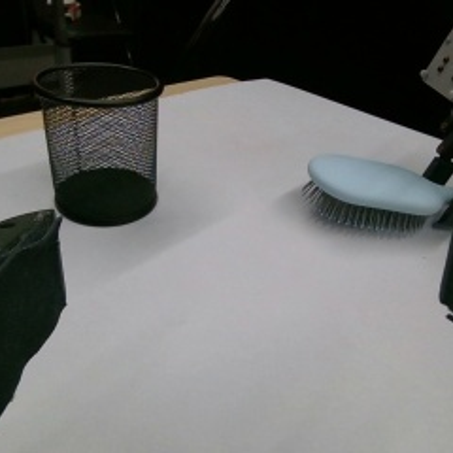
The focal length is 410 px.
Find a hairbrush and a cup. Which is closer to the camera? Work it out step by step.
Hairbrush: at (372, 185), depth ≈ 33.2 cm
Cup: at (99, 142), depth ≈ 27.5 cm
Compare the depths: 27.5 < 33.2
Answer: cup
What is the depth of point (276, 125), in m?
0.52
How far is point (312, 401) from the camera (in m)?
0.21
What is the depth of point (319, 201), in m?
0.38
